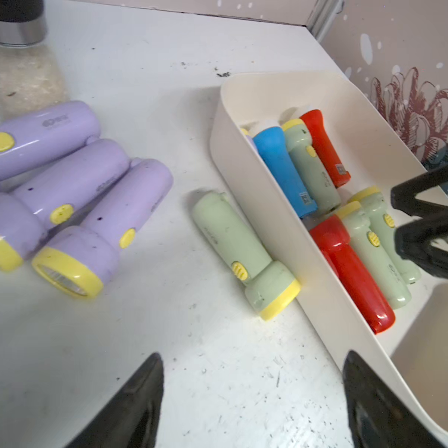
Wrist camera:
Compute the distance between the fingertips and the pale green flashlight at (x=244, y=252). Measure in cm. Tell me briefly. approx 13 centimetres
